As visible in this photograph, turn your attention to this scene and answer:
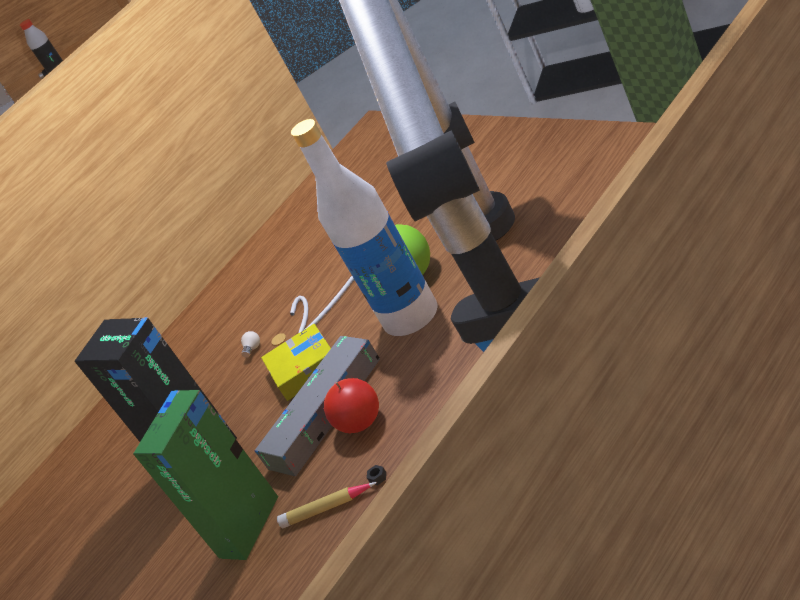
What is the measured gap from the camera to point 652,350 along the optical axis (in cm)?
113.0

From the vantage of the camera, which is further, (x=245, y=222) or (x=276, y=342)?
(x=245, y=222)

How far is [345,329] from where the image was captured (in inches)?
64.30

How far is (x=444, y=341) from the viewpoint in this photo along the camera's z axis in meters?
1.53

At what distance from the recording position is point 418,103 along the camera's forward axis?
3.654 ft

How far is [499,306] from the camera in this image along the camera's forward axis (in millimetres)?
1142

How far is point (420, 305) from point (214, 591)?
42.6cm

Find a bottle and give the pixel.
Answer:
(366, 239)

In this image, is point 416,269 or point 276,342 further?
point 276,342

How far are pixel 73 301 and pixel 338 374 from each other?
0.57 metres

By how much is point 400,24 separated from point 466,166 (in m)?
0.41

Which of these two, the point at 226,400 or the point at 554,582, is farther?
the point at 226,400

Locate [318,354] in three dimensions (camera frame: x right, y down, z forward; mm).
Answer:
(-102, 68, 1571)

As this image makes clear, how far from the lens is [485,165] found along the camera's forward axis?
1.78 m

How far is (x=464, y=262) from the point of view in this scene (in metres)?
1.12

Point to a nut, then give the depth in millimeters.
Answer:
(374,476), 1389 millimeters

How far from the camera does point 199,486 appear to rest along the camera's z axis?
1333 millimetres

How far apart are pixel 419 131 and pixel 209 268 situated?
1.03 m

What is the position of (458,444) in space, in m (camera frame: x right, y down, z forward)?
(0.044, 0.109, 0.950)
